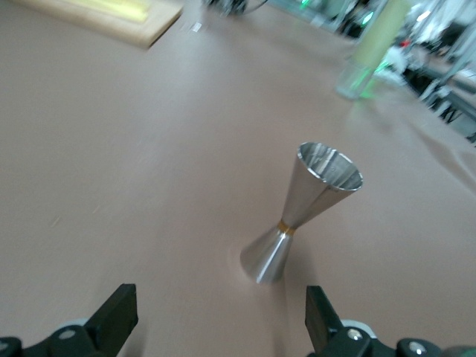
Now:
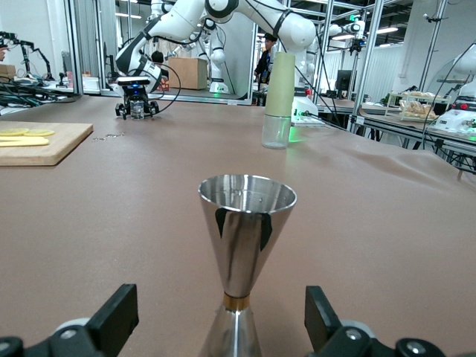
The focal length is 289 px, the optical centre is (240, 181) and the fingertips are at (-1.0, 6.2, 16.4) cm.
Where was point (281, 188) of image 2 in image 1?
[355, 172]
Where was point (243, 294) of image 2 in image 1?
[293, 227]
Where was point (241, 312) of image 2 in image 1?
[286, 237]
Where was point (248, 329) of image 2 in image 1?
[284, 250]
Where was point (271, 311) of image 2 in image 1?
[300, 245]
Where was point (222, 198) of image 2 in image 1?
[309, 159]
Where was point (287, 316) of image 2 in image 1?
[308, 255]
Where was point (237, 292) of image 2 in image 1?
[290, 223]
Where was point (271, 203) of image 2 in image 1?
[342, 179]
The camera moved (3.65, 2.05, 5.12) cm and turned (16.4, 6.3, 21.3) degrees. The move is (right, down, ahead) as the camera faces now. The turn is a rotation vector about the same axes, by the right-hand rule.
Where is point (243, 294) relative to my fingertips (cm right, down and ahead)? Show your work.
In image 1: (293, 227)
Lens distortion: small
Without the rotation = (293, 227) rotated by (-16.4, -6.3, -21.3) degrees = (294, 296)
Disparity in x = 294 - 243 = 51 px
Pixels from centre = 294 - 240 = 54 px
Depth = (focal length * move right - pixels from centre * move ahead) / disparity = (289 * 3.65 - 54 * 5.12) / 51 = (1054.85 - 276.48) / 51 = 778.37 / 51 = 15.3 cm
Right of the camera = (x - centre x) * depth / focal length = (243 - 240) * 15.3 / 289 = 0.2 cm
Down from the camera = (y - centre y) * depth / focal length = (294 - 181) * 15.3 / 289 = 6.0 cm
Offset = (right, down, depth) - fingertips = (0.2, 6.0, 15.3) - (-1.0, 6.2, 16.4) = (1.2, -0.2, -1.1) cm
Between the fingers? yes
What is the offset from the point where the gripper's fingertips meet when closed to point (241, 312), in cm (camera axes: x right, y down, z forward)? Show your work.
In image 1: (286, 237)
Lens distortion: small
Without the rotation = (286, 237) rotated by (-16.4, -6.3, -21.3) degrees = (292, 310)
Disparity in x = 292 - 241 = 51 px
Pixels from centre = 292 - 240 = 52 px
Depth = (focal length * move right - pixels from centre * move ahead) / disparity = (289 * 3.65 - 52 * 5.12) / 51 = (1054.85 - 266.24) / 51 = 788.61 / 51 = 15.5 cm
Right of the camera = (x - centre x) * depth / focal length = (241 - 240) * 15.5 / 289 = 0.1 cm
Down from the camera = (y - centre y) * depth / focal length = (312 - 181) * 15.5 / 289 = 7.0 cm
Offset = (right, down, depth) - fingertips = (0.1, 7.0, 15.5) - (-1.0, 6.2, 16.4) = (1.1, 0.8, -0.9) cm
Between the fingers? yes
